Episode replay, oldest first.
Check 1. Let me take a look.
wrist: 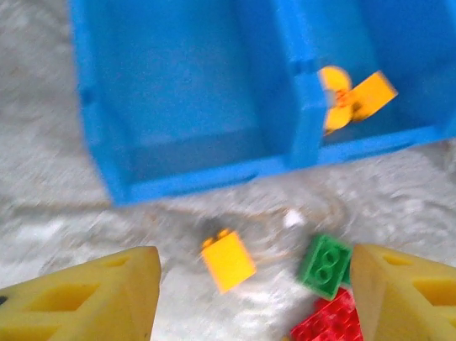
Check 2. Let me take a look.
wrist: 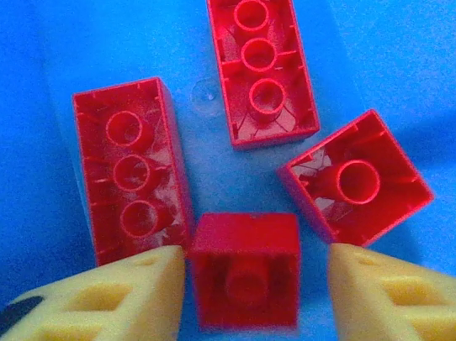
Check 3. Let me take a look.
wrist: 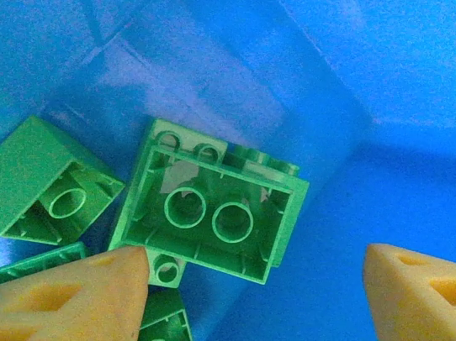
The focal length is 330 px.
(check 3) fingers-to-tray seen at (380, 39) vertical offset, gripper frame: up: 5.1 cm
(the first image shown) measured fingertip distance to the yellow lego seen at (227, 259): 19.3 cm
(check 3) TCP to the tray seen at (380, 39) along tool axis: 6.8 cm
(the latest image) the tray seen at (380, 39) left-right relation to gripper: right
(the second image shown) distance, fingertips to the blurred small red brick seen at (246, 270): 0.7 cm
